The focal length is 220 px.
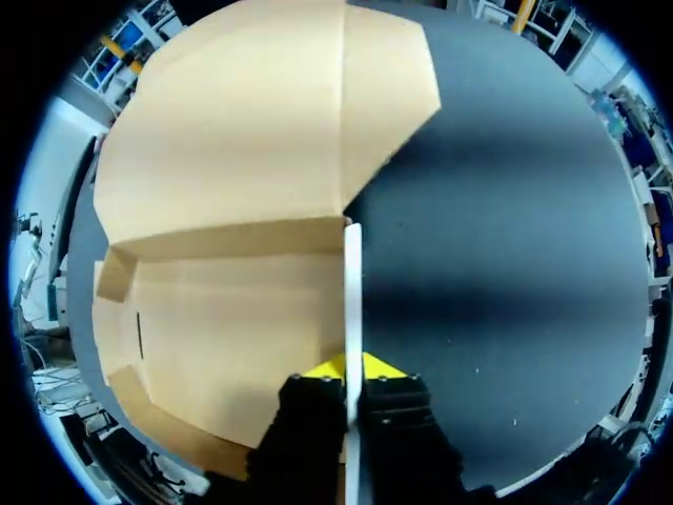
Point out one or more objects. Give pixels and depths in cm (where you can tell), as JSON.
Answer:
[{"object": "lid", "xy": [263, 127]}, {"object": "box", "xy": [231, 316], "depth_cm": 11.1}]

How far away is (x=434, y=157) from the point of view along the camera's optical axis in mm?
119

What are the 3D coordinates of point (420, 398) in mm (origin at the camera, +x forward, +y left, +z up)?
(64, -23, -44)

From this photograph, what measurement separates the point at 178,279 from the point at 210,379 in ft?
0.23

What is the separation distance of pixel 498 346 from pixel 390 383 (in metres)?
0.08

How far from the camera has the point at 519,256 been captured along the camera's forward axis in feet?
0.36

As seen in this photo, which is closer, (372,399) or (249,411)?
(372,399)

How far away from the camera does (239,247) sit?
0.322ft

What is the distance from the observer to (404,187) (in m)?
0.12

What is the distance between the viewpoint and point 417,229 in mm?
116

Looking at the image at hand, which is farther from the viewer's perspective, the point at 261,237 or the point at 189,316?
the point at 189,316

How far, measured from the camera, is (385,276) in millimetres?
115

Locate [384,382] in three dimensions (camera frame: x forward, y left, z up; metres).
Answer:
(0.072, -0.012, -0.040)

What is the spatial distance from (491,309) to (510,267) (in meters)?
0.03

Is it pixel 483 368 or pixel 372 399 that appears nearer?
pixel 372 399

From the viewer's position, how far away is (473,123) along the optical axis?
12.0 centimetres

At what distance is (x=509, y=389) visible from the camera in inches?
3.96

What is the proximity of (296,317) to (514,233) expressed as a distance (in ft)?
0.46
